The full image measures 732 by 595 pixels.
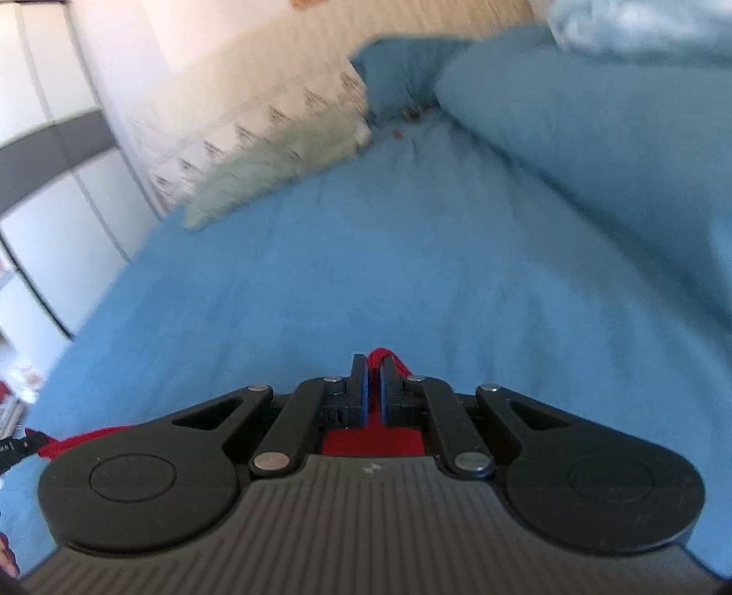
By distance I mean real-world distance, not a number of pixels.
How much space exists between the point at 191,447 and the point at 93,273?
1.574 m

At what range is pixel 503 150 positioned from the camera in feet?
1.418

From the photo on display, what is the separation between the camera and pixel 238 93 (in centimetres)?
104.3

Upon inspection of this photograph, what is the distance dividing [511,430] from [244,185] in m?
0.883

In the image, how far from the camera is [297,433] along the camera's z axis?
0.223 ft

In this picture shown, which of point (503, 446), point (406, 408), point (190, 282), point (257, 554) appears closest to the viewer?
point (257, 554)

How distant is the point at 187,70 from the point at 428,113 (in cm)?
98.9

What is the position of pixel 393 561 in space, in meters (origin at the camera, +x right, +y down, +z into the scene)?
(0.003, 0.038, 0.037)

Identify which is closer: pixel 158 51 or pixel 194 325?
pixel 194 325

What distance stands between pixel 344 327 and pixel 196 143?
1.253 m

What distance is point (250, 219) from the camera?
0.643 m

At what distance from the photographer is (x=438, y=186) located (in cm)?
42.5

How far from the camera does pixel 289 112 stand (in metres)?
1.077

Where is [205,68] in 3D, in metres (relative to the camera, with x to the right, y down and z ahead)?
(-0.632, -0.859, 0.994)

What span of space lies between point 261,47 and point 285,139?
547 mm

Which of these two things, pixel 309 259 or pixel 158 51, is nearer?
pixel 309 259

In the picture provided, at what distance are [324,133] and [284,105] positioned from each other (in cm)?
43.9

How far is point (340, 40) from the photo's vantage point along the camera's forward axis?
94.5cm

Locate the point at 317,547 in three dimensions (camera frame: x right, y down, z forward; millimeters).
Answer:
(-8, 37, 39)

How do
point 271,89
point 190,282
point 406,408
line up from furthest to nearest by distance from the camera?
point 271,89 → point 190,282 → point 406,408

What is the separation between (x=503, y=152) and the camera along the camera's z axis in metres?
0.439

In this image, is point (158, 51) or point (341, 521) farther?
point (158, 51)

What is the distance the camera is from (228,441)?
2.50 inches
